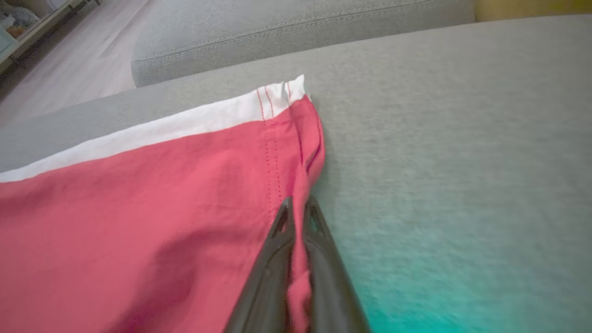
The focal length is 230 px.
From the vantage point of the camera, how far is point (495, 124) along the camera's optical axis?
115 mm

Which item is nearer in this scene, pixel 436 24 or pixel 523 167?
pixel 523 167

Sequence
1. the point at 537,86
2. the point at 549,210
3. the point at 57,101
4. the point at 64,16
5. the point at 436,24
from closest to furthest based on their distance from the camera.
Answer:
the point at 549,210 < the point at 537,86 < the point at 436,24 < the point at 57,101 < the point at 64,16

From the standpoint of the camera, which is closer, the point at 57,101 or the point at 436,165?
the point at 436,165

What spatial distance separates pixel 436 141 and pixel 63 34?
9.625 ft

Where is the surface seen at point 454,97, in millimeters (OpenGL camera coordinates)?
(92, 51, -130)

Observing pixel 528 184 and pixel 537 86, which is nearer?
pixel 528 184

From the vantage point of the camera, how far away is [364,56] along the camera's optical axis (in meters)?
0.172

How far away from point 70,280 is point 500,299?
0.188 meters

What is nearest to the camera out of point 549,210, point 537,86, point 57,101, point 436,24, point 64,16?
point 549,210

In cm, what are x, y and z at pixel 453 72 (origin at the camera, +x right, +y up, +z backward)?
(10.1, 7.2, -14.3)

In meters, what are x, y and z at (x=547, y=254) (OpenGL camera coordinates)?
(0.094, -0.026, -0.081)

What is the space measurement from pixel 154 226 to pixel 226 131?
0.066 m

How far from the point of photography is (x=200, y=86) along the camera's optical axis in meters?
0.197

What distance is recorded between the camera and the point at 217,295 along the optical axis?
0.096m

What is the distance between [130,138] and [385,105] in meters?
0.167

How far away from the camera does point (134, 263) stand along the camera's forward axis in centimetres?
10.5

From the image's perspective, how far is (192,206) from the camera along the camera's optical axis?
11.4cm

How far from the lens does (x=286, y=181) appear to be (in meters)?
0.113

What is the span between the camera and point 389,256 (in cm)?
9.1

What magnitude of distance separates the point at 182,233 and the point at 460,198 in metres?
0.126

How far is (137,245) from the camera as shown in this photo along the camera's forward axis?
0.111 meters

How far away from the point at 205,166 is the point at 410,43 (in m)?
0.176
